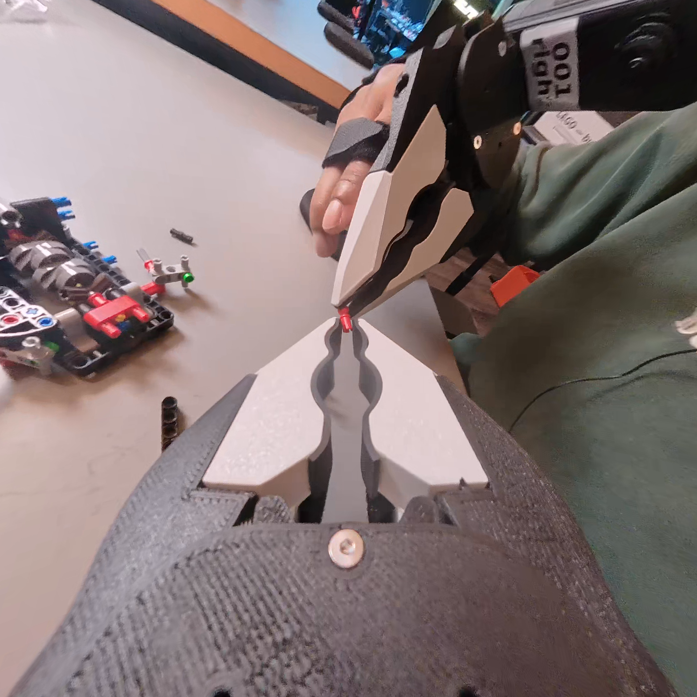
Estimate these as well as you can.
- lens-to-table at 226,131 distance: 35.8 cm
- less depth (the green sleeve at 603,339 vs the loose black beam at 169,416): The loose black beam
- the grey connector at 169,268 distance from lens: 19.3 cm
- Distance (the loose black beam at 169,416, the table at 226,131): 36.7 cm
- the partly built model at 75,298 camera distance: 14.5 cm
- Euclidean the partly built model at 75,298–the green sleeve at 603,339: 32.8 cm
